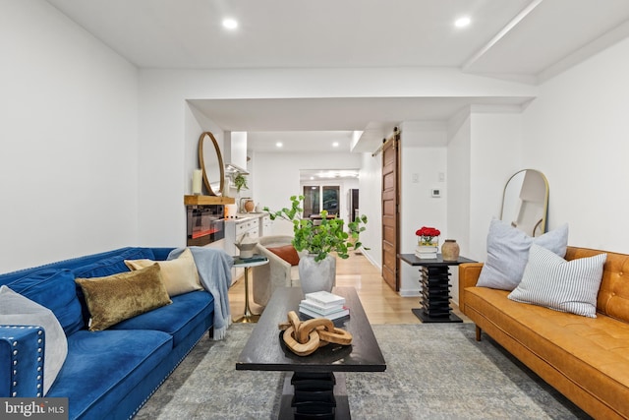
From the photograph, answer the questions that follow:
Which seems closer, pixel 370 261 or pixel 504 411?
pixel 504 411

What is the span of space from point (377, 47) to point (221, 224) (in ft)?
9.53

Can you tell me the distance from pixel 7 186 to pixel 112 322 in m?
1.01

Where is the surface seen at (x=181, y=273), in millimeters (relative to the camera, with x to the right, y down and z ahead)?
(-1065, 511, 2590)

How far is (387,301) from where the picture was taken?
3.94 metres

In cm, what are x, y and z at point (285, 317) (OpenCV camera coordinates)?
(-17, 64, 193)

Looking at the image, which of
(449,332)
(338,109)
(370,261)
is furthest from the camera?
(370,261)

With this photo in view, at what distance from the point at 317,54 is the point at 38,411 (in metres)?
3.03

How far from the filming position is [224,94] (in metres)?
3.32

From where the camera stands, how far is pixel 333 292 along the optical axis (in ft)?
7.86

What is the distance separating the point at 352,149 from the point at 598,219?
4.34 metres

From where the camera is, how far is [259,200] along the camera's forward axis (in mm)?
8219

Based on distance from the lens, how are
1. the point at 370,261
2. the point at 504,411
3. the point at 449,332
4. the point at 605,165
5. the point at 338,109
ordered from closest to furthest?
the point at 504,411, the point at 605,165, the point at 449,332, the point at 338,109, the point at 370,261

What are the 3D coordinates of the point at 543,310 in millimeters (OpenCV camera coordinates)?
(1523, 668, 2158)

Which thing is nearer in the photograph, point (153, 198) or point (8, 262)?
point (8, 262)

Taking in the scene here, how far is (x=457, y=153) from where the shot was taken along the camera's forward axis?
3.88 m

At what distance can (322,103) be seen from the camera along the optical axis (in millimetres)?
3467

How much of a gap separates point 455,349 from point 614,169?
70.9 inches

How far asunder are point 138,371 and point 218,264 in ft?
4.28

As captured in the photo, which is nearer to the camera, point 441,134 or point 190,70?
point 190,70

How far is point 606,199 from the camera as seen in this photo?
246 cm

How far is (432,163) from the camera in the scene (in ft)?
13.7

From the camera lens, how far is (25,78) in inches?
80.1
